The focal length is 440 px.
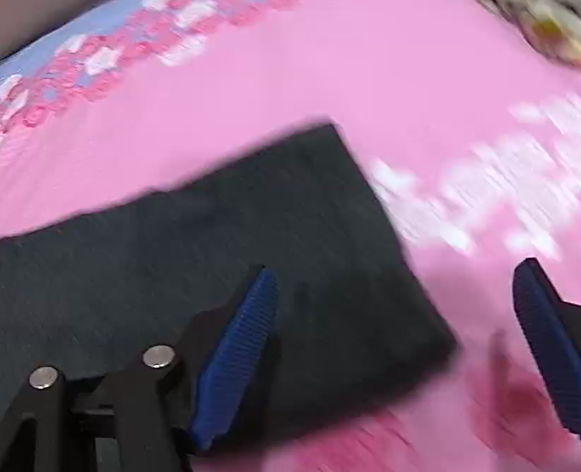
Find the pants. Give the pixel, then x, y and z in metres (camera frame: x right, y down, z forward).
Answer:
(114, 280), at (-0.083, 0.023, 0.191)

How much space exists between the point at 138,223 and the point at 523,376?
17.8 centimetres

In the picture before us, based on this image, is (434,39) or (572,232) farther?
(434,39)

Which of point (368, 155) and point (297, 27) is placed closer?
point (368, 155)

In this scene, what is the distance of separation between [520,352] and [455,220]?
0.060 metres

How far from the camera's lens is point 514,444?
114 millimetres

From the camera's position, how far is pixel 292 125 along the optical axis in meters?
0.222

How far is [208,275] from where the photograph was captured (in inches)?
7.02

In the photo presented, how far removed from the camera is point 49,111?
31.2cm

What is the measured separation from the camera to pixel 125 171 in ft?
0.783

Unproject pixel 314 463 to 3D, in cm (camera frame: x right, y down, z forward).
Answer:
(0.4, 7.6, 13.2)

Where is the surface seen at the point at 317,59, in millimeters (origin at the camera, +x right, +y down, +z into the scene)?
(14, -106, 248)

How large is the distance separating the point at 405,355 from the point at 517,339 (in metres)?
0.039

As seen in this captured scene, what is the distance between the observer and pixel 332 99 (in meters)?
0.225

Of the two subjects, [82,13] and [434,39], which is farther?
[82,13]

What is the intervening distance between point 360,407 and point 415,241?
0.068 meters

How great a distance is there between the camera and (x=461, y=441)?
0.399ft

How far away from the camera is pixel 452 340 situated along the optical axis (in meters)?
0.135
